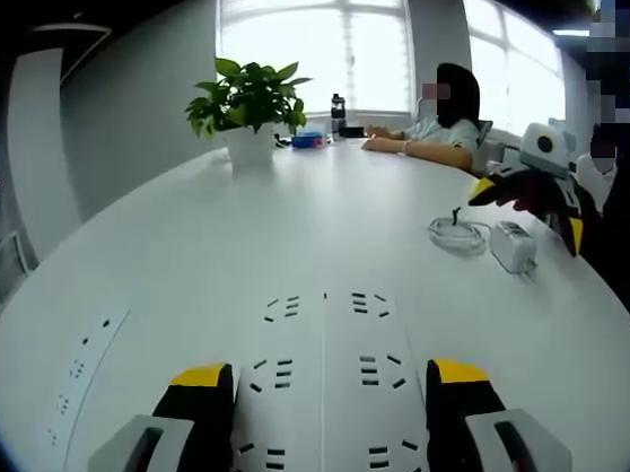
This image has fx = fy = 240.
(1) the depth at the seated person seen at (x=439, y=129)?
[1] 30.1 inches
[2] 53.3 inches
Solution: 1
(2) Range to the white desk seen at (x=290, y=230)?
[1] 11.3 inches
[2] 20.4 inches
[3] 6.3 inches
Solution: 1
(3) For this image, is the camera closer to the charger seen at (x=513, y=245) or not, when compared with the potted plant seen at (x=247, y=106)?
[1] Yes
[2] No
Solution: 1
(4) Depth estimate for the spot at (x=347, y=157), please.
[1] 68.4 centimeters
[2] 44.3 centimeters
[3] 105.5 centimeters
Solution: 1
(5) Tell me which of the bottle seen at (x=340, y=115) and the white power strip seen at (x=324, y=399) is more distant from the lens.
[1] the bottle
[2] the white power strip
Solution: 1
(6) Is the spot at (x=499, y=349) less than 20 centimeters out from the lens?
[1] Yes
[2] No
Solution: 1
